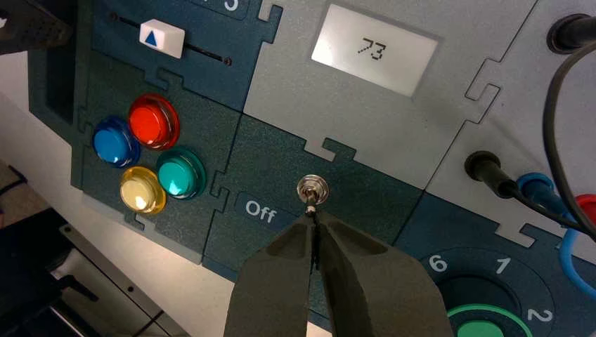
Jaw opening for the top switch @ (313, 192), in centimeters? approximately 1.6 centimeters
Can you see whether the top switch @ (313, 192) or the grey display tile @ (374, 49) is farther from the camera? the top switch
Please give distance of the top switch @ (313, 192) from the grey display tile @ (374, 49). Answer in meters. approximately 0.074 meters
